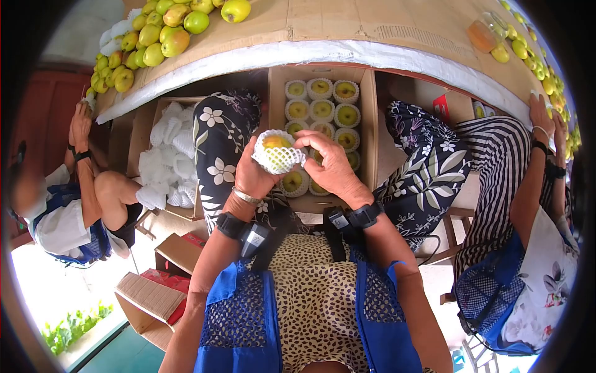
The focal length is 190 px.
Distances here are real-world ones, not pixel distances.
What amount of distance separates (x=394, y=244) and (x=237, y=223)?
0.26 m

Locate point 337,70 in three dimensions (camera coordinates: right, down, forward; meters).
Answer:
(0.122, -0.358, 0.464)

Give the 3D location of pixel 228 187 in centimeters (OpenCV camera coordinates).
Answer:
(-12.0, -1.0, 32.5)

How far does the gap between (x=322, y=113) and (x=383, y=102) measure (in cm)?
22.4

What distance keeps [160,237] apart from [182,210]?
566mm

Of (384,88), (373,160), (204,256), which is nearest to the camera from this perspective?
(204,256)

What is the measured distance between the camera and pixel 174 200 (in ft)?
1.86

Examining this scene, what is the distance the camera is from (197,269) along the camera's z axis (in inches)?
10.96

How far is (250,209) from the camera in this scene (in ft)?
1.05

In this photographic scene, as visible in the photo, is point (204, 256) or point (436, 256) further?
point (436, 256)

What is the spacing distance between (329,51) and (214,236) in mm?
364

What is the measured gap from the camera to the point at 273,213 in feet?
1.31

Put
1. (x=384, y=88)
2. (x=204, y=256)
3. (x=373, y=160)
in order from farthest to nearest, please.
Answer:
1. (x=384, y=88)
2. (x=373, y=160)
3. (x=204, y=256)

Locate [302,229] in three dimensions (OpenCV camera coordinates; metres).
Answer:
(0.013, 0.078, 0.399)

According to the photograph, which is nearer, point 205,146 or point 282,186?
point 205,146

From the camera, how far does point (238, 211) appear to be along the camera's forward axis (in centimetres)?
30.6

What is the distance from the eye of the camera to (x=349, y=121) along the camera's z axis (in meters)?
0.55

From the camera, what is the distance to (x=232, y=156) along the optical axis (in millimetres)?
320

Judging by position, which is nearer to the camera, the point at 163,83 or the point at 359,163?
the point at 163,83

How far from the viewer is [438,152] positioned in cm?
27.9

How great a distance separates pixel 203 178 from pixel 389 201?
1.139 feet

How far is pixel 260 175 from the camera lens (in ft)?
1.09

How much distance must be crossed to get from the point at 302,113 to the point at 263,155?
343 mm
